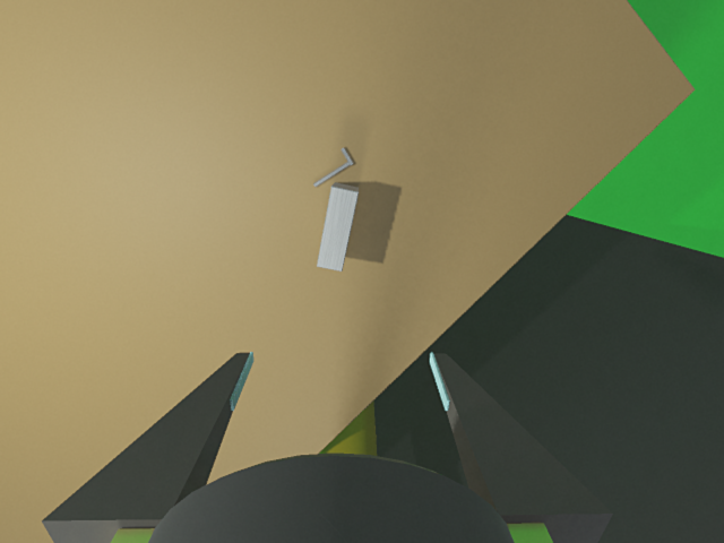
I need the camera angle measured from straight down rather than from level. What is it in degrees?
19
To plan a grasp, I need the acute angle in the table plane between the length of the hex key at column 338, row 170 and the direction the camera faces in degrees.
60
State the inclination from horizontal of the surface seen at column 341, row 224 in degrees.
0
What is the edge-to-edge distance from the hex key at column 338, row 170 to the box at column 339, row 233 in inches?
0.2
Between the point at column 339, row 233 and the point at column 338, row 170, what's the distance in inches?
2.8
